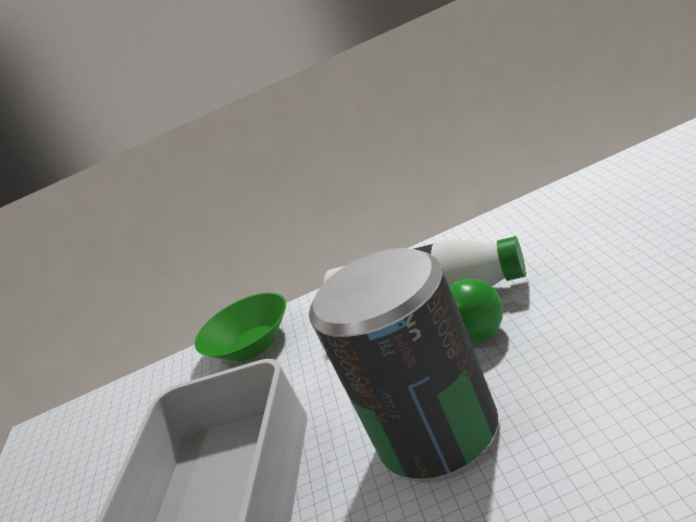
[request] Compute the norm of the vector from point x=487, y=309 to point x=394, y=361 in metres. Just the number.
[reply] 0.126
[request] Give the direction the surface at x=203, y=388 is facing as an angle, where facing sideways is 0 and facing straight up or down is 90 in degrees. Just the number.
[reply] 0
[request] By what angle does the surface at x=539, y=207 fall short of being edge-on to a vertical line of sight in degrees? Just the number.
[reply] 90
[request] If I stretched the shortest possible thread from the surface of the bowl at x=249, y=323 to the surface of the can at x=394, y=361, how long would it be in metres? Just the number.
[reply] 0.144
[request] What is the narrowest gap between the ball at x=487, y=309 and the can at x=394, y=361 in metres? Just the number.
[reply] 0.032
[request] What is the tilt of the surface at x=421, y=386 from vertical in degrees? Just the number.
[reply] 0
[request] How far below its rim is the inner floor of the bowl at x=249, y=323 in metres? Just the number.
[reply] 0.021
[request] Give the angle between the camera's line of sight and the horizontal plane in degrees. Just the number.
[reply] 26
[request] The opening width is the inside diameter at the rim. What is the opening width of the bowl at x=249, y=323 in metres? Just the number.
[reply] 0.079
